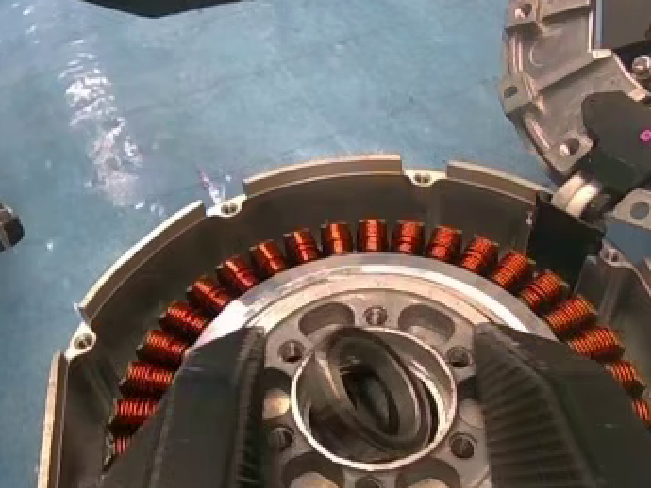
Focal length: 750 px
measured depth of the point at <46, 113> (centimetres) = 21.0
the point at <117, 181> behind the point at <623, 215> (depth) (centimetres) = 7.2
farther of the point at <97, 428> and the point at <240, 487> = point at <97, 428>
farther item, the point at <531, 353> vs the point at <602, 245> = point at <602, 245>
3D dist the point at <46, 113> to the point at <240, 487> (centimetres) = 16.9
